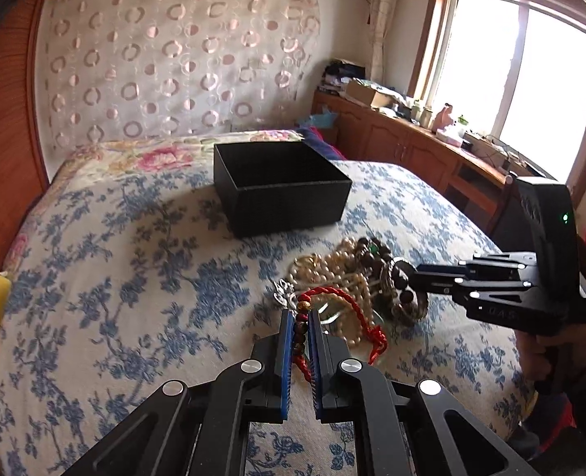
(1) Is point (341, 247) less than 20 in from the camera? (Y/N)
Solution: Y
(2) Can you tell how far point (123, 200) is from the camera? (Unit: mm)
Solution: It's 274 mm away.
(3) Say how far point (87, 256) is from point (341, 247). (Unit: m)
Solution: About 0.267 m apart.
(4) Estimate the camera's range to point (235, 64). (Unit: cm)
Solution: Point (235, 64) sits about 164.8 cm away.
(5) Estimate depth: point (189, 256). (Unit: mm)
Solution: 222 mm from the camera.
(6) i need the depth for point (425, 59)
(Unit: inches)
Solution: It's about 56.4 in away.
